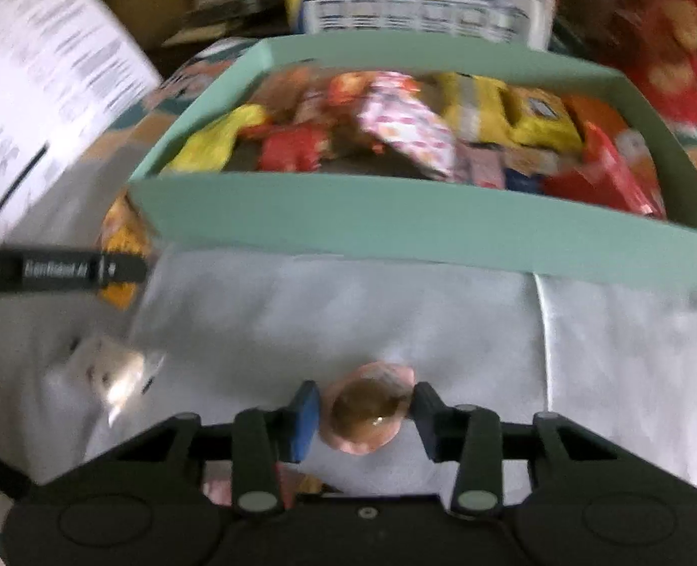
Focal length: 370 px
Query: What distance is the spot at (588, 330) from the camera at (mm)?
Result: Roughly 176 millimeters
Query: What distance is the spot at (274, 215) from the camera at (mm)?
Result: Roughly 202 millimeters
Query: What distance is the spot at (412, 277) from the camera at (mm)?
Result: Roughly 205 millimeters
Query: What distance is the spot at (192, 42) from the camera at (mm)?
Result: Roughly 525 millimeters
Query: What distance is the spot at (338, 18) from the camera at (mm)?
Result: Roughly 376 millimeters
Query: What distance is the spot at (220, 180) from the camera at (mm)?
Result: Roughly 186 millimeters
